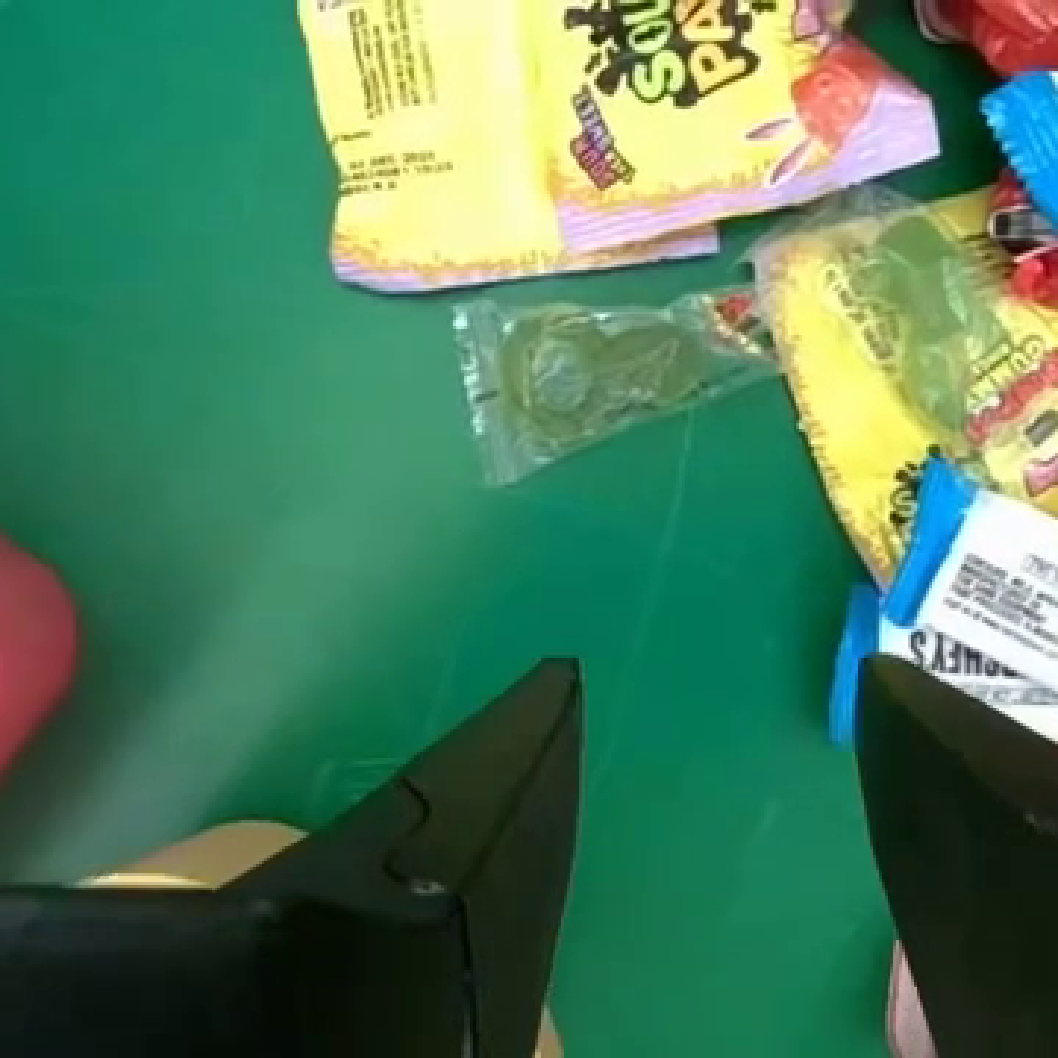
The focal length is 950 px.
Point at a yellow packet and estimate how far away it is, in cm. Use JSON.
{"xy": [448, 221], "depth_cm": 19.0}
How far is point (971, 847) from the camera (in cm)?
7.5
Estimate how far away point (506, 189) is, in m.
0.192
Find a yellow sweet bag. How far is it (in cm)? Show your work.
Position in the image: (727, 113)
Edge pixels: (546, 131), (887, 66)
Apparent size = √((887 − 546)² + (131 − 66)²) = 347 px
Real size ≈ 6.8 cm
Distance from the camera = focal length × real size / apparent size = 950 × 6.8 / 347 = 18.6 cm
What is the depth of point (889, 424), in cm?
19.7
